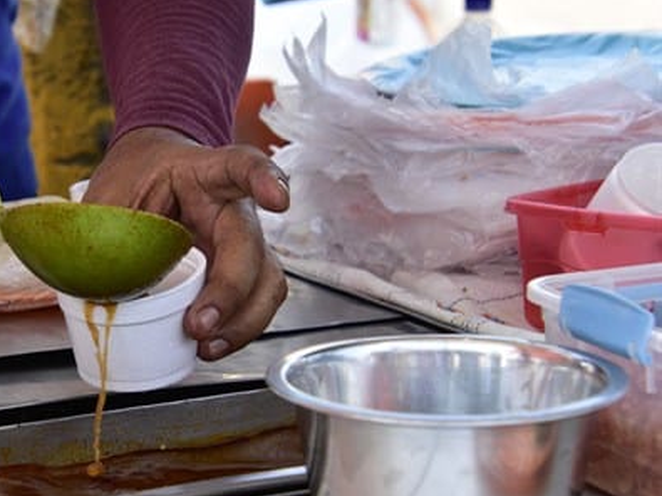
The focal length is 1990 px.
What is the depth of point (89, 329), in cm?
121.0
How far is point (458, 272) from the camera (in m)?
1.536
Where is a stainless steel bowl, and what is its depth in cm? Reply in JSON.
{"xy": [448, 449], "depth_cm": 95.5}
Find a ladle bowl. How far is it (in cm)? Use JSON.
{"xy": [94, 247], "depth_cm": 117.3}
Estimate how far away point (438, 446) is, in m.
0.955
